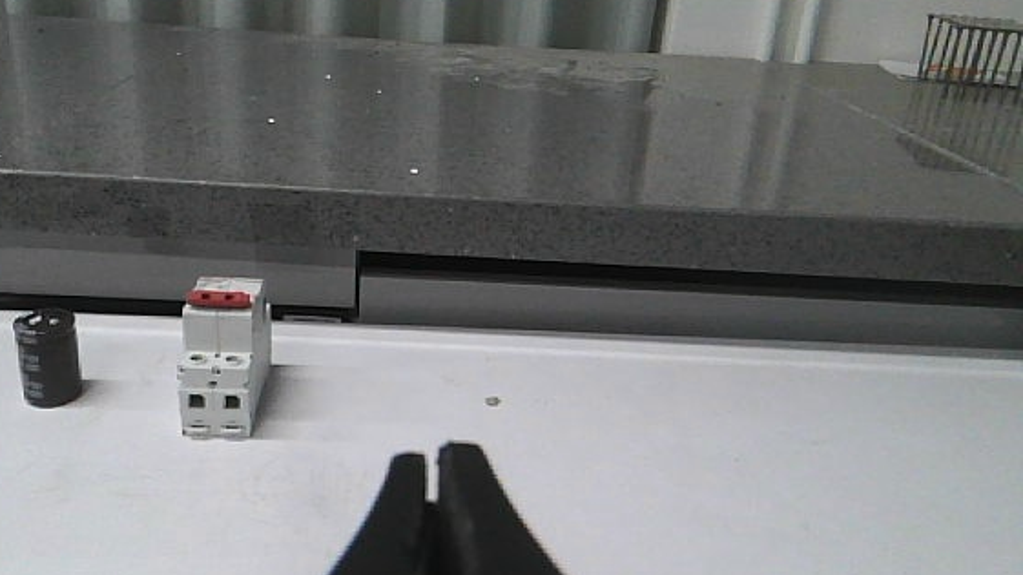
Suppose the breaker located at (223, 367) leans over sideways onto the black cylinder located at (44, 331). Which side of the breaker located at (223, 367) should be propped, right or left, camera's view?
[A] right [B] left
B
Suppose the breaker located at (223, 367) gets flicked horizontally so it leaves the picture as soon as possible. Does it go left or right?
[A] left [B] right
A
